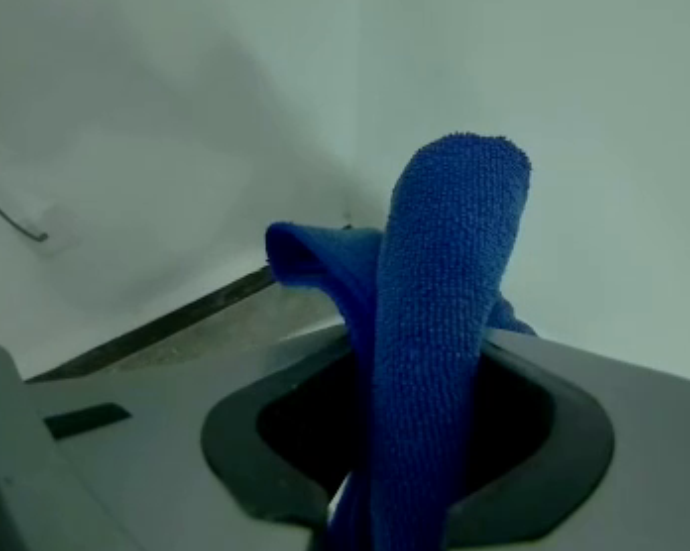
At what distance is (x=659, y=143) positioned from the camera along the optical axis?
0.503 ft

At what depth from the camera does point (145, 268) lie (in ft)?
1.902

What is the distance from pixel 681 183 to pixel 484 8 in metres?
0.276

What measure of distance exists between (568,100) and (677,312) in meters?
0.274

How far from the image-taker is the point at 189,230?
56.9 cm

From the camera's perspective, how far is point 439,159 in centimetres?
8.0

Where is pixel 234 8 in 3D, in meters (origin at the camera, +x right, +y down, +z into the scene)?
(-0.171, -0.335, 0.298)

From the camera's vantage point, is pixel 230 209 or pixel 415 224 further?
pixel 230 209

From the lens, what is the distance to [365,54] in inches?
16.41

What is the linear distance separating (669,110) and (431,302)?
280 millimetres

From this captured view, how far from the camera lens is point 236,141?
1.554 feet

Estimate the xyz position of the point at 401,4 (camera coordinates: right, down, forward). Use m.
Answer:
(0.061, -0.365, 0.295)

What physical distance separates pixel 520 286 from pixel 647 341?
196mm

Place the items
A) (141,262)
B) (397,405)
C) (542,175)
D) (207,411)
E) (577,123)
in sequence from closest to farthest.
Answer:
(207,411)
(397,405)
(577,123)
(542,175)
(141,262)

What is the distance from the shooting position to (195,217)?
1.810 feet

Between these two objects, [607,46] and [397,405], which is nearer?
[397,405]

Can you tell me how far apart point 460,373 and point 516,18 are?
0.330m

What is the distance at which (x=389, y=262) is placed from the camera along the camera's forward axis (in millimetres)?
86

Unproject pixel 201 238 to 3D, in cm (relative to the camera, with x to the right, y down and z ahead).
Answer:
(-28.9, -6.2, 60.1)

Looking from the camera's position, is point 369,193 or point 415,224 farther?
point 369,193

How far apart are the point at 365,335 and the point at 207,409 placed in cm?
4.7

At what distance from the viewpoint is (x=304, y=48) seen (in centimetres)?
39.1

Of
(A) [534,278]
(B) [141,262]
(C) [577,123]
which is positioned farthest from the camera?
(B) [141,262]
